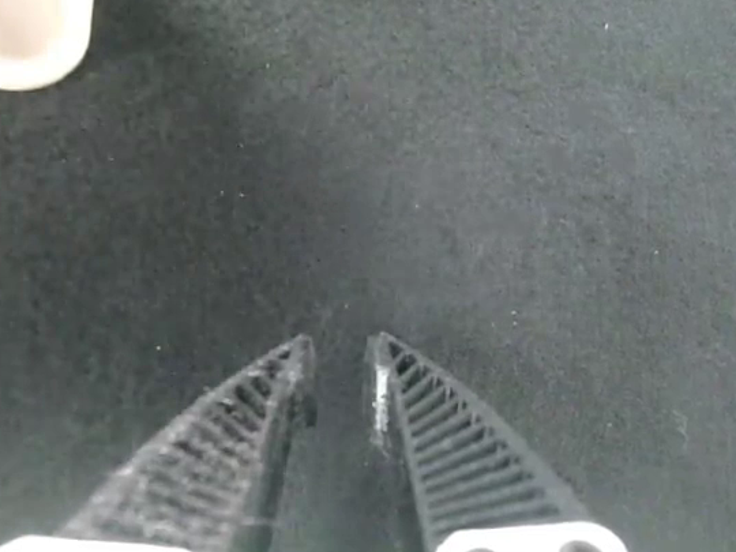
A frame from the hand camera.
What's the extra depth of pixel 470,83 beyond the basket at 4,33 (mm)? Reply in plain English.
The extra depth of pixel 470,83 over the basket at 4,33 is 36 mm.
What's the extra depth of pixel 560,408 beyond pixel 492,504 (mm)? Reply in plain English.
The extra depth of pixel 560,408 over pixel 492,504 is 87 mm.
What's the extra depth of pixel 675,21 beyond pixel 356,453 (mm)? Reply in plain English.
The extra depth of pixel 675,21 over pixel 356,453 is 59 mm.
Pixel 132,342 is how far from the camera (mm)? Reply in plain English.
The distance between the lens and pixel 132,342 is 153 mm.
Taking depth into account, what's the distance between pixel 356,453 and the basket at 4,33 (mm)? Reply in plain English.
distance from pixel 356,453 to the basket at 4,33 is roughly 139 mm
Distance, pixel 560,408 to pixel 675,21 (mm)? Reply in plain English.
The distance separating pixel 560,408 and pixel 675,21 is roughly 144 mm.
